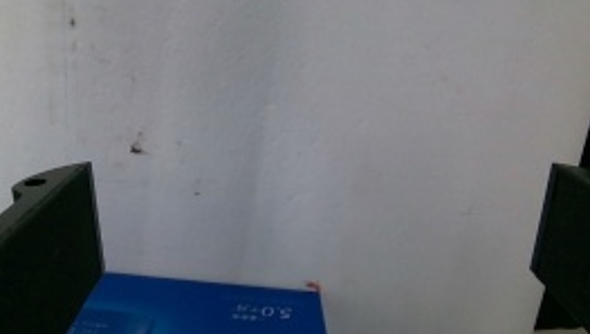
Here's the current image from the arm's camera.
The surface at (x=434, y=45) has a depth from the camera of 27.3 centimetres.
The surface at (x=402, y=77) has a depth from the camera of 27.6 centimetres.
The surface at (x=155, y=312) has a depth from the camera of 25.8 centimetres.
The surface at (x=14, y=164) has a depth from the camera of 27.6 centimetres.
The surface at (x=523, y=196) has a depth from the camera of 29.9 centimetres.
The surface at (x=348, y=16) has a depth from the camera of 26.6 centimetres.
